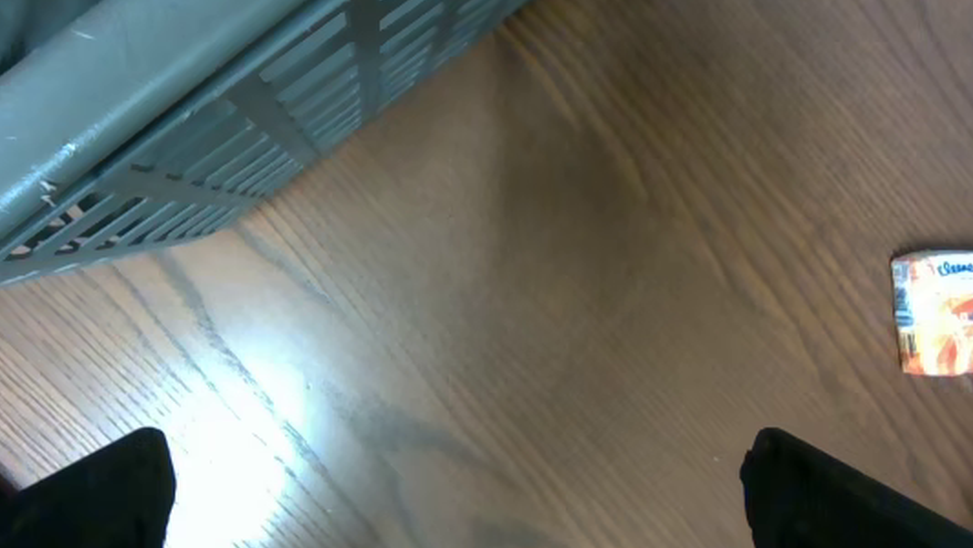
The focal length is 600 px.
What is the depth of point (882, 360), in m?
0.380
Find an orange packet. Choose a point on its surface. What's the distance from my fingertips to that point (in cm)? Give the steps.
Where the fingertips would meet: pixel (447, 465), depth: about 9.5 cm
Orange packet: pixel (946, 280), depth: about 35.5 cm
Forward = object depth - fingertip depth = 35.5 - 9.5 = 26.0 cm
Right of the fingertips: about 29.9 cm
Down from the fingertips: about -1.9 cm
Straight-line distance = sqrt(forward^2 + right^2 + down^2) = sqrt(26.0^2 + 29.9^2 + (-1.9)^2) = 39.7 cm
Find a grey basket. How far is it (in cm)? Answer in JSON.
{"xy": [167, 101], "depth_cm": 11.4}
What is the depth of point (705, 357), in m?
0.370
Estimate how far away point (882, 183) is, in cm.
38.3
